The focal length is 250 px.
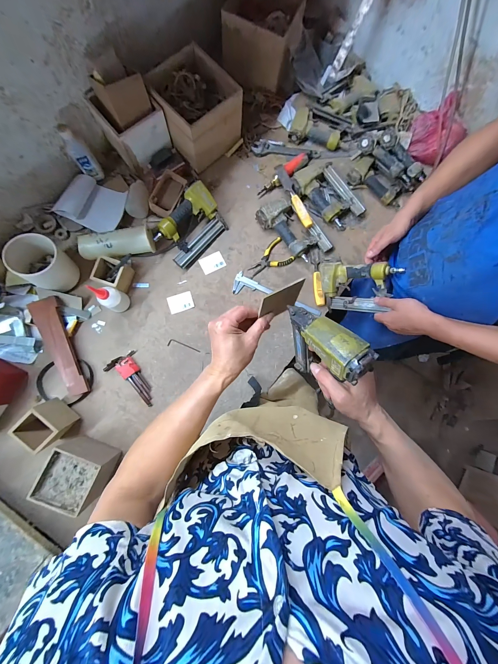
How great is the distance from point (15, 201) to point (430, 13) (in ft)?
5.041

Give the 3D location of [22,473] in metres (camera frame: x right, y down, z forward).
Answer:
(-0.674, 0.422, 0.732)

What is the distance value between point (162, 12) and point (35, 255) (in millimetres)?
876

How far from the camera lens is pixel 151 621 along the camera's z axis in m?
0.175

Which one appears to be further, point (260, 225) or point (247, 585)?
point (260, 225)

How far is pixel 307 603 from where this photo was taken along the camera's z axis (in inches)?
6.27

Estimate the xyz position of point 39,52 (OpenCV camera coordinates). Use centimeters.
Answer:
(-54.4, -72.6, 63.7)

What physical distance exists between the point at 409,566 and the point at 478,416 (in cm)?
214.7

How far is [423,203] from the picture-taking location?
572 millimetres

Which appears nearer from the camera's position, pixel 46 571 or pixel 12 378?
pixel 46 571

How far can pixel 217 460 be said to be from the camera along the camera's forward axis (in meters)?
0.332

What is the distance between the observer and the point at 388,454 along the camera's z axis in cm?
38.3

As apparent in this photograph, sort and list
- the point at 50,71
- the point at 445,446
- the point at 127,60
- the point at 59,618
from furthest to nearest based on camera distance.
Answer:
the point at 445,446 > the point at 127,60 > the point at 50,71 > the point at 59,618

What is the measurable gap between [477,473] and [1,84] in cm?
285.8

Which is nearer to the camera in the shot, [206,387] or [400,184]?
[206,387]

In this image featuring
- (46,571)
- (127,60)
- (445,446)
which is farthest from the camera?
(445,446)

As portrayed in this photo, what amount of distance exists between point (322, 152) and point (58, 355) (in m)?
1.181

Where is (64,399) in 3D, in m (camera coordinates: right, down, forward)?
(-0.570, 0.209, 0.758)

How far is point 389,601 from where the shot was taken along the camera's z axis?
0.168 meters

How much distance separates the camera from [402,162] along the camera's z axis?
0.884 meters

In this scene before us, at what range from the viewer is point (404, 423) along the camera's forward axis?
163.2cm

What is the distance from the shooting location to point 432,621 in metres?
0.160

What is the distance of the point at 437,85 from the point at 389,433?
4.441 ft
